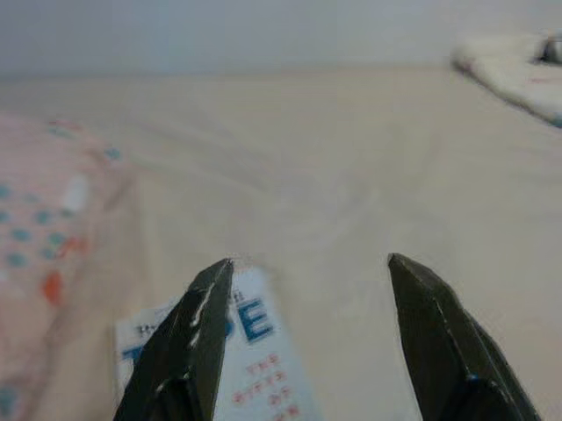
The estimated distance from the book at (x=254, y=350) to the spot at pixel (x=71, y=351) is 15 cm.
The straight-line distance between the spot at pixel (x=345, y=378) and the spot at pixel (x=99, y=310) is 23 cm.
In this image, the depth of the book at (x=254, y=350) is roughly 30 cm.
The range from the camera to the spot at pixel (x=212, y=277) is 10 cm.
Depth-wise, of the spot at pixel (x=345, y=378) and the spot at pixel (x=504, y=306), the nearer is the spot at pixel (x=345, y=378).
Measured point to point, the spot at pixel (x=504, y=306) and the spot at pixel (x=137, y=298) are 37 cm apart.
